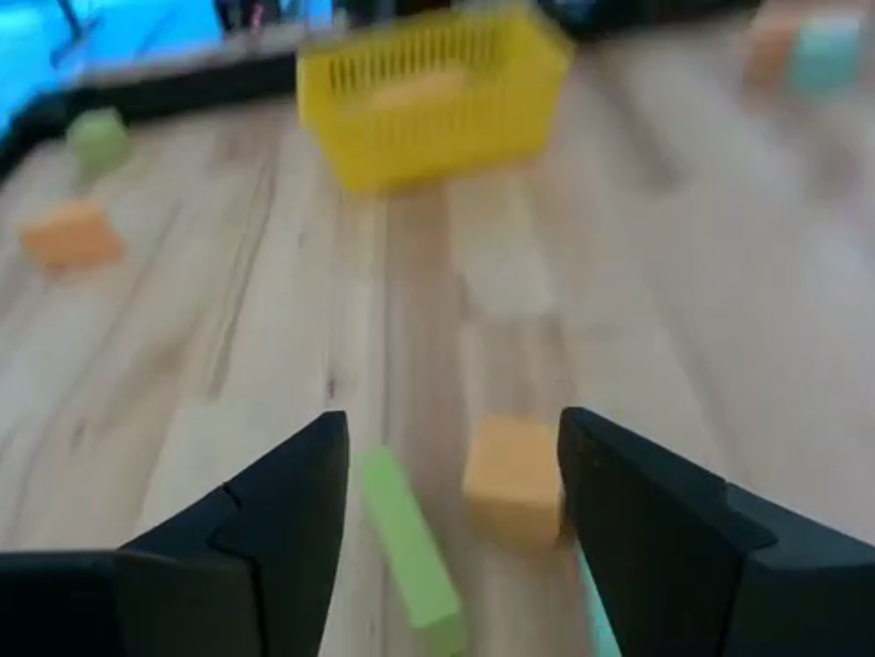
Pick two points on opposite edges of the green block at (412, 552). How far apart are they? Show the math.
Actual size ≈ 1.4 cm
Endpoints: (389, 562), (435, 544)
Size in pixels = √((435 - 389)² + (562 - 544)²) = 49 px
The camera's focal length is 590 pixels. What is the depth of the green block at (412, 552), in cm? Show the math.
Distance from the camera = focal length · actual size / size in pixels = 590 · 1.4 / 49 = 16.9 cm
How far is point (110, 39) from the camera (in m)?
3.478
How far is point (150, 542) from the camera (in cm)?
6.1
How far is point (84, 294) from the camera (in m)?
0.343
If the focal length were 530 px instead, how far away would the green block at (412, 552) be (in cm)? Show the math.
Distance from the camera = focal length · actual size / size in pixels = 530 · 1.4 / 49 = 15.1 cm
